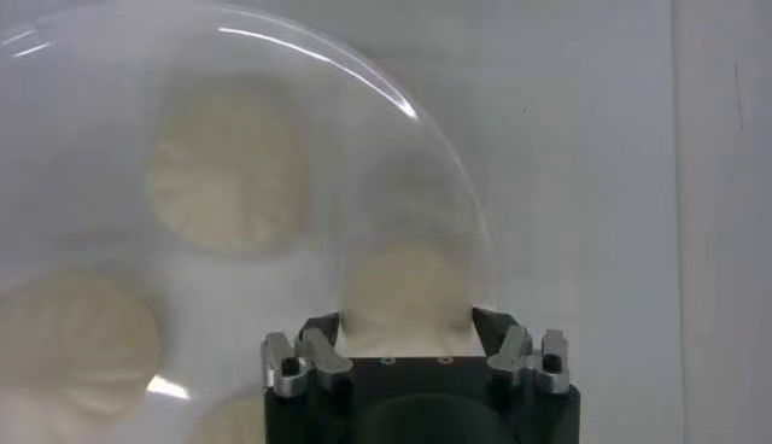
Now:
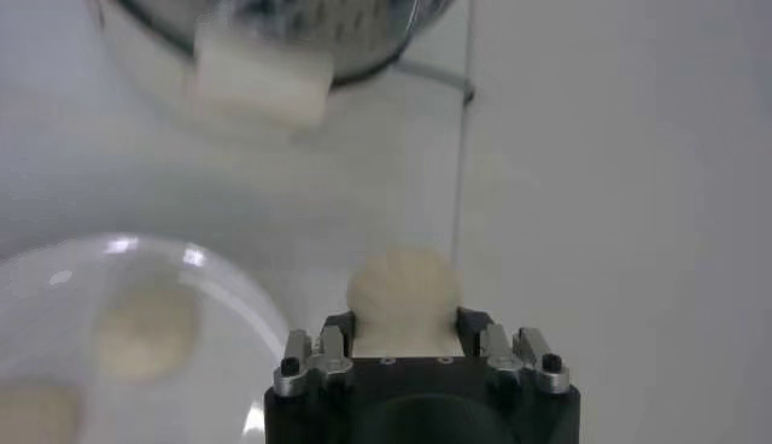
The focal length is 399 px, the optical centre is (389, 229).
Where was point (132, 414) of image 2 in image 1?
[237, 328]
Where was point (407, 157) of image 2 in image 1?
out of view
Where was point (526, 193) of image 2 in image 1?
out of view
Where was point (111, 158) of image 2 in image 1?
out of view
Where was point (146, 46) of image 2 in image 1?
out of view
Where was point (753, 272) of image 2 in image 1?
out of view
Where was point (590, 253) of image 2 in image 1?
out of view
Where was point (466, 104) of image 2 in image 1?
out of view
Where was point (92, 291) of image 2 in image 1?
[126, 139]
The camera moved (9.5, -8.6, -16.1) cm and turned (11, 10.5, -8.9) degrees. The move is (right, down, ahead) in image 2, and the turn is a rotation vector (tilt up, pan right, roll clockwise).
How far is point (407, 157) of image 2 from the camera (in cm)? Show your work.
In image 1: out of view, so can't triangulate
Depth ≈ 51.7 cm
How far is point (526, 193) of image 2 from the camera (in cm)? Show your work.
In image 1: out of view, so can't triangulate
Depth ≈ 58.2 cm
